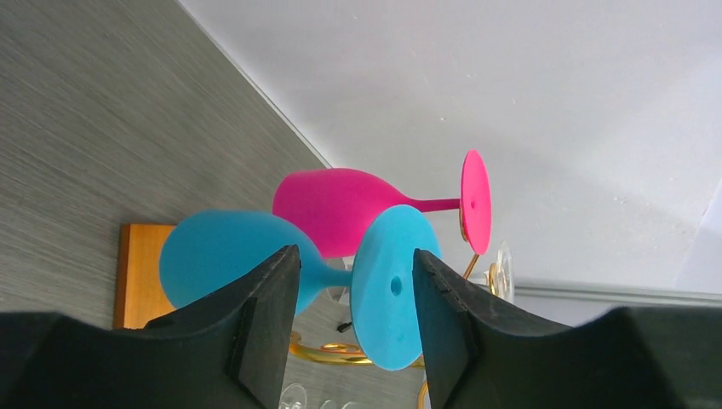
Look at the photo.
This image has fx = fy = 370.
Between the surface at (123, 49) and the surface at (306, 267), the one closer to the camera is the surface at (306, 267).
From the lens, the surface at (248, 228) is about 0.228 meters away.
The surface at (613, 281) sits 0.897 meters from the camera.
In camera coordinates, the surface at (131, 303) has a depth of 0.359 meters.
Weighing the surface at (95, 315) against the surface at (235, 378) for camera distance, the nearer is the surface at (235, 378).
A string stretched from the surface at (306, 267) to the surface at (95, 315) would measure 0.280 meters.
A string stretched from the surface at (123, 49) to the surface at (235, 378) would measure 0.431 meters.
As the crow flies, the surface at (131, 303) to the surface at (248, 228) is 0.220 meters.
